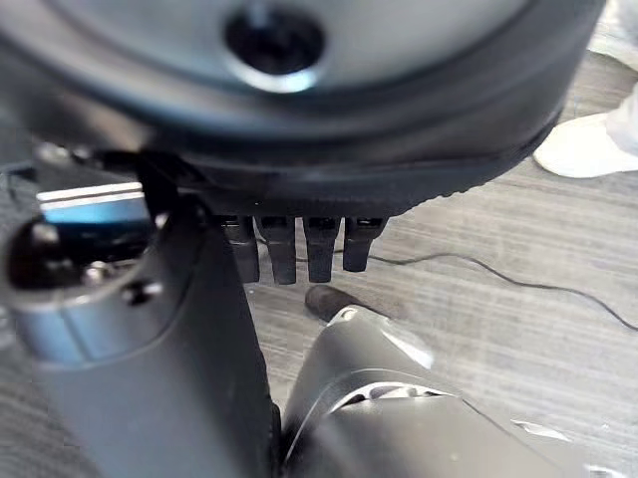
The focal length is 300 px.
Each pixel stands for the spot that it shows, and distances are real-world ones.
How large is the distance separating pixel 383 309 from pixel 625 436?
1.632 feet

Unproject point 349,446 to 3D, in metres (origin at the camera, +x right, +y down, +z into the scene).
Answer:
(0.011, 0.072, 0.111)

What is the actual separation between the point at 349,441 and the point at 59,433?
0.89 m

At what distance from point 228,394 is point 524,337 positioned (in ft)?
2.26

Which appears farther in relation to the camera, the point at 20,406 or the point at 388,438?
the point at 20,406

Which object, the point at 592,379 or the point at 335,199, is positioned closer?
the point at 335,199

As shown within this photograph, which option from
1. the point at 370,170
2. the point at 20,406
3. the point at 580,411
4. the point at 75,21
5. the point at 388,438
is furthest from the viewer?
the point at 20,406

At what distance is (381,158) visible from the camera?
6.1cm

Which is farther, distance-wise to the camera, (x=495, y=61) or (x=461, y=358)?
(x=461, y=358)

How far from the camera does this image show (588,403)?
0.56m

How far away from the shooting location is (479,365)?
1.951ft

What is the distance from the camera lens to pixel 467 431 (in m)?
0.07

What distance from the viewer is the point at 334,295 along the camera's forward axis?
62.2 cm

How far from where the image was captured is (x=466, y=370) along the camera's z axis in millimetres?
597

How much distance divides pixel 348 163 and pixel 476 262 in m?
0.65

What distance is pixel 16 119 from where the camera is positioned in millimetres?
48

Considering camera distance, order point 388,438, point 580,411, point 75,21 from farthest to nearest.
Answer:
point 580,411 → point 388,438 → point 75,21

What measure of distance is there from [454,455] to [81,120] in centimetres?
9.8

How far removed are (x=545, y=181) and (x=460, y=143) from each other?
0.74 m

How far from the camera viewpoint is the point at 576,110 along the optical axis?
661mm

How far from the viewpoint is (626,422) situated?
0.55 meters

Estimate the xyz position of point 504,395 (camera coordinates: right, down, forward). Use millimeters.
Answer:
(360, 282, 582)

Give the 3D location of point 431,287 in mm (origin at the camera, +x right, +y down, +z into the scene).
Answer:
(237, 79, 631)
